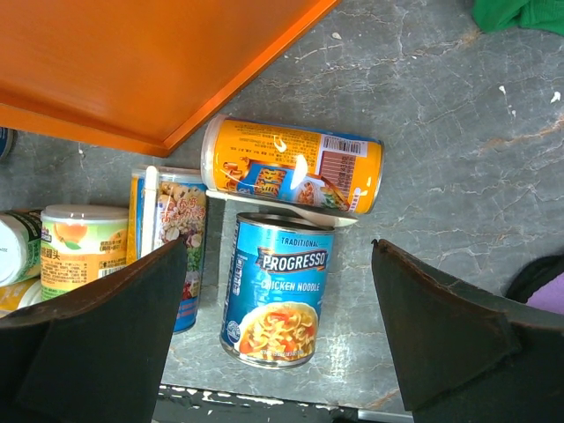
<question>Tell me the distance from the viewpoint to the point at (148, 105). Answer in cm.</question>
<answer>Approximately 24.7 cm.</answer>
<question>Taking depth into account, what's the distance between the point at (422, 169) and the point at (278, 107) (cm)?</question>
<answer>Approximately 14.9 cm.</answer>
<question>Which is closer: the point at (86, 122), the point at (438, 181)?</question>
<answer>The point at (86, 122).</answer>
